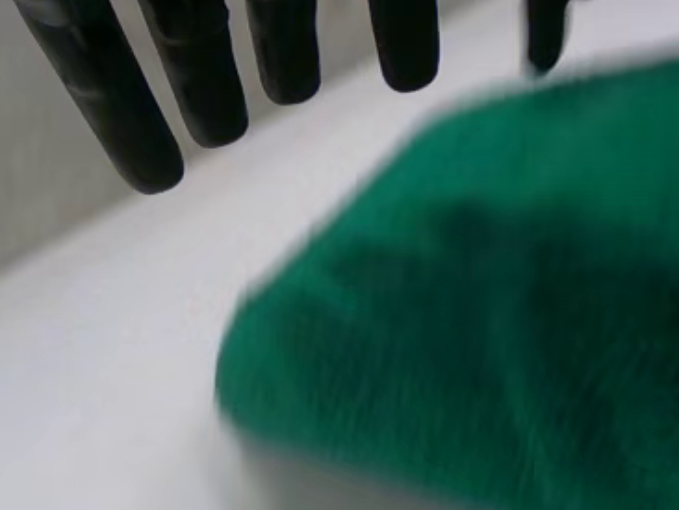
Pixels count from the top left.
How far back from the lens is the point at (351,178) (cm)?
55.7 cm
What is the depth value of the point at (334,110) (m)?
0.670 m
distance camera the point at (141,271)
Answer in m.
0.542 m
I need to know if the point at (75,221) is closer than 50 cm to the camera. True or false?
False
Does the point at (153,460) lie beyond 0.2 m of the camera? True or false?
True
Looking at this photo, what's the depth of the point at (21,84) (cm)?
63.6 cm
